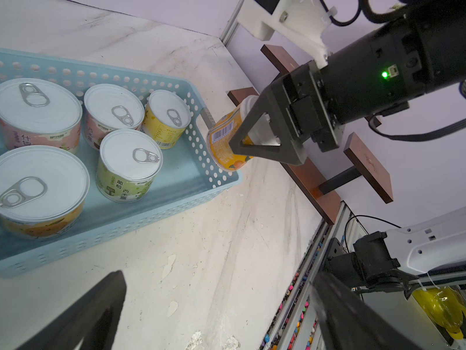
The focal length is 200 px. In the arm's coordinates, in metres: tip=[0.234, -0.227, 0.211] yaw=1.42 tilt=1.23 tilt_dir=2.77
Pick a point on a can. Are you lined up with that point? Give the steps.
Can: pixel (37, 108)
Spot straight below the gripper: (130, 319)
Offset right in the picture: about -0.162 m
Offset up in the picture: about 0.166 m
Picture right, in the arm's axes = (cos(yaw), sin(yaw)) = (cos(1.42), sin(1.42)) = (0.150, 0.989)
Picture up, in the arm's axes = (-sin(yaw), cos(yaw)) = (-0.989, 0.150)
Move = offset right * picture right + offset up * picture up = -0.162 * (0.150, 0.989) + 0.166 * (-0.989, 0.150) = (-0.188, -0.135) m
New position = tip + move = (0.234, -0.227) + (-0.188, -0.135) = (0.046, -0.362) m
Length of the move = sqrt((-0.188)^2 + (-0.135)^2) = 0.231 m
Lined up (within 0.02 m)? 0.231 >= 0.02, so no
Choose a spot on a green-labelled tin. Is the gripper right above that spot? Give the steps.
Green-labelled tin: pixel (130, 161)
Spot straight below the gripper: (130, 319)
Offset right in the picture: about -0.057 m
Offset up in the picture: about 0.146 m
Picture right, in the arm's axes = (cos(yaw), sin(yaw)) = (cos(1.42), sin(1.42)) = (0.150, 0.989)
Picture up, in the arm's axes = (-sin(yaw), cos(yaw)) = (-0.989, 0.150)
Move = offset right * picture right + offset up * picture up = -0.057 * (0.150, 0.989) + 0.146 * (-0.989, 0.150) = (-0.153, -0.034) m
New position = tip + move = (0.234, -0.227) + (-0.153, -0.034) = (0.081, -0.261) m
Length of the move = sqrt((-0.153)^2 + (-0.034)^2) = 0.157 m
Lined up (within 0.02 m)? 0.157 >= 0.02, so no
